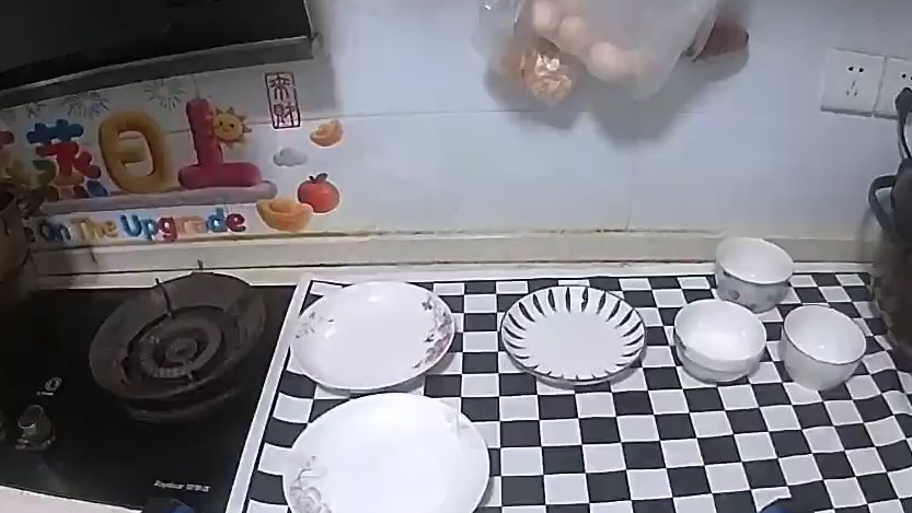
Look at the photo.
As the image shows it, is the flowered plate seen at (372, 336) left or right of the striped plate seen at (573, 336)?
left

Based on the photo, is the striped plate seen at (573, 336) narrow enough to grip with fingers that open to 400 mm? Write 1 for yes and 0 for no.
1

